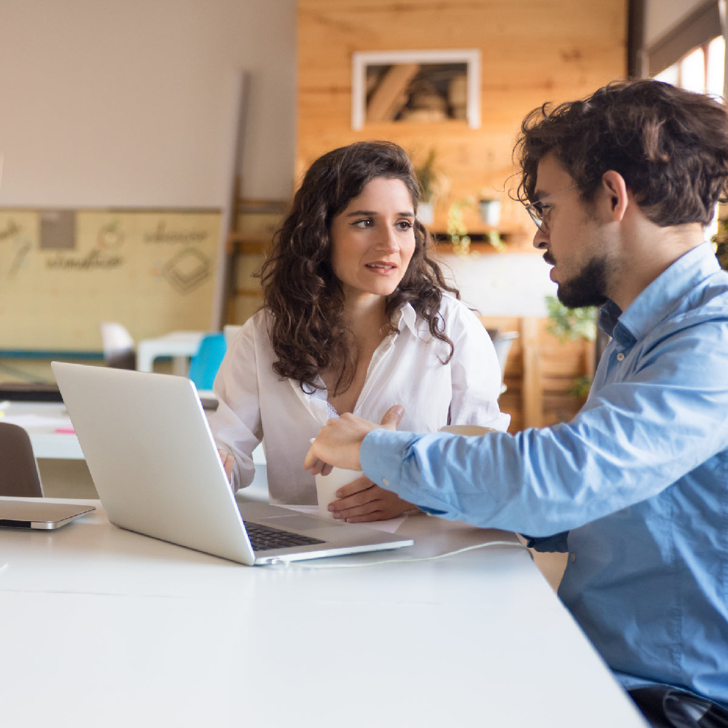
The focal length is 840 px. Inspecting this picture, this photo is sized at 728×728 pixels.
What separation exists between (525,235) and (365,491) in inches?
158

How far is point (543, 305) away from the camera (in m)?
5.09

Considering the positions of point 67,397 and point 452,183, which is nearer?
point 67,397

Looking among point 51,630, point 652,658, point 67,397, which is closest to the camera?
point 51,630

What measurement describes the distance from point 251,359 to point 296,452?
0.20m

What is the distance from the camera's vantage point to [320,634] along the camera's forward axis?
773 millimetres

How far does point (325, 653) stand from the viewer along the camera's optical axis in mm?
732

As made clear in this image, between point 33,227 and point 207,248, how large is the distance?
53.1 inches

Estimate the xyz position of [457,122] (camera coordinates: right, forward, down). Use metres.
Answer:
(0.55, 4.97, -1.44)

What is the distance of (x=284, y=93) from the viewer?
238 inches

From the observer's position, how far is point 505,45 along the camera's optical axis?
4922 millimetres

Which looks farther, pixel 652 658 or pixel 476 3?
pixel 476 3

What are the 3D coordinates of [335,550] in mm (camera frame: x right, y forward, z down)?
(-34, 1011, 225)

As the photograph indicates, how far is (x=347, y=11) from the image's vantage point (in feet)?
16.4

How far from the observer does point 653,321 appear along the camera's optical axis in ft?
3.40

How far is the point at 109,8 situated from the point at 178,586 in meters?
6.20

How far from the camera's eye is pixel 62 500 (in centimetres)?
137

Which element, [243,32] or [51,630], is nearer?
[51,630]

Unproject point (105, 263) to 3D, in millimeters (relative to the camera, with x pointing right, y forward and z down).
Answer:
(-1905, 6156, -739)

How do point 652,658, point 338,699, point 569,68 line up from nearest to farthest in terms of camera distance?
point 338,699 → point 652,658 → point 569,68

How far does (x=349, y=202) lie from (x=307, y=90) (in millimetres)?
3694

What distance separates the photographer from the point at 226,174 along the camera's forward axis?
5961 millimetres

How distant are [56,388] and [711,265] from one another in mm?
1980
